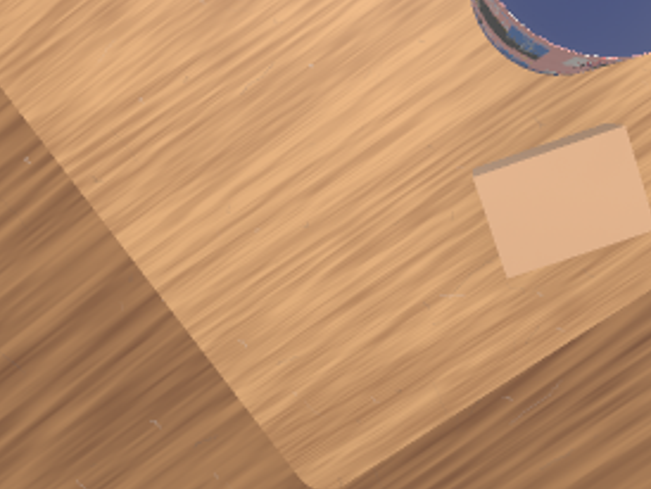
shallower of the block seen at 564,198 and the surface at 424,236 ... block seen at 564,198
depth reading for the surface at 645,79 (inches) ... 11.1
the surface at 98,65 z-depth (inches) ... 12.5
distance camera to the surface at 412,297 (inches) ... 12.2
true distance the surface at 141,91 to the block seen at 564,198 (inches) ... 6.3
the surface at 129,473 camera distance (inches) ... 13.6
